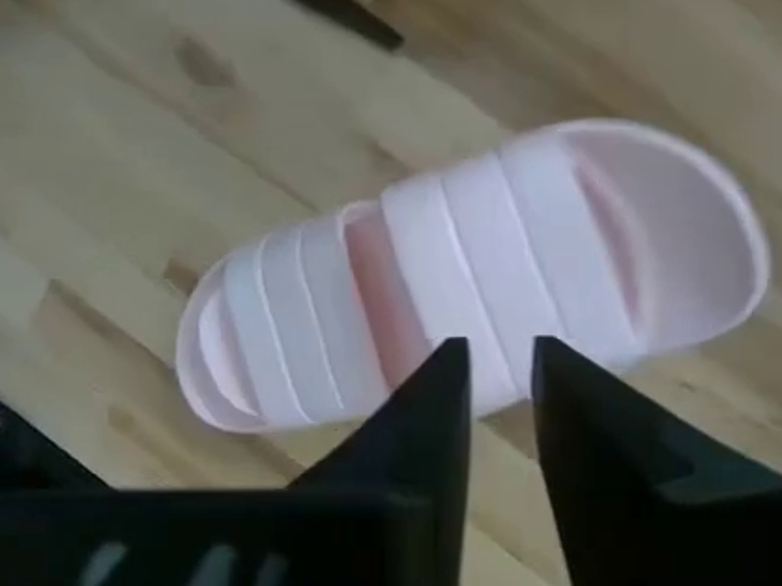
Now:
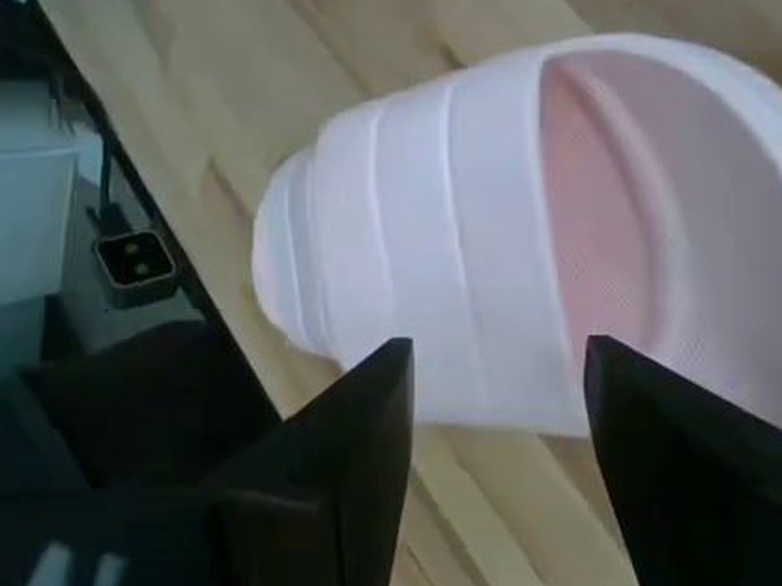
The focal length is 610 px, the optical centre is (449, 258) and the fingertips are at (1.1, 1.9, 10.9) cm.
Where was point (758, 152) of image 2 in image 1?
[716, 194]
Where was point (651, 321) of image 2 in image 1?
[630, 294]
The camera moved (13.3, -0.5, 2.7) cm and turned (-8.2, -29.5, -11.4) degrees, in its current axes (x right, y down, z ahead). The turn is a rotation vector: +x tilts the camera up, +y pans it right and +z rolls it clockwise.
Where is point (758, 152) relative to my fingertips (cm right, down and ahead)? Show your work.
In image 1: (716, 194)
Lens distortion: small
With the camera's turn undone = (716, 194) rotated by (8.2, 29.5, 11.4) degrees = (1305, 172)
Shift in x = 1305 - 758 = 547 px
Pixels from centre = 1305 - 449 = 856 px
Depth = (focal length * move right - pixels from centre * move ahead) / shift = (610 * 13.3 - 856 * 2.7) / 547 = (8113 - 2311.2) / 547 = 5801.8 / 547 = 10.6 cm
Right of the camera = (x - centre x) * depth / focal length = (758 - 449) * 10.6 / 610 = 5.4 cm
Down from the camera = (y - centre y) * depth / focal length = (152 - 258) * 10.6 / 610 = -1.8 cm
Offset = (right, down, depth) - fingertips = (5.4, -1.8, 10.6) - (1.1, 1.9, 10.9) = (4.3, -3.7, -0.3) cm
If I closed now, would that point be between the fingertips? no
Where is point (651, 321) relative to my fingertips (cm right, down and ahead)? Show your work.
In image 1: (630, 294)
Lens distortion: small
With the camera's turn undone = (630, 294) rotated by (8.2, 29.5, 11.4) degrees = (1070, 290)
Shift in x = 1070 - 651 = 419 px
Pixels from centre = 1070 - 449 = 621 px
Depth = (focal length * move right - pixels from centre * move ahead) / shift = (610 * 13.3 - 621 * 2.7) / 419 = (8113 - 1676.7) / 419 = 6436.3 / 419 = 15.4 cm
Right of the camera = (x - centre x) * depth / focal length = (651 - 449) * 15.4 / 610 = 5.1 cm
Down from the camera = (y - centre y) * depth / focal length = (321 - 258) * 15.4 / 610 = 1.6 cm
Offset = (right, down, depth) - fingertips = (5.1, 1.6, 15.4) - (1.1, 1.9, 10.9) = (4.0, -0.3, 4.5) cm
If I closed now, would that point be between the fingertips? no
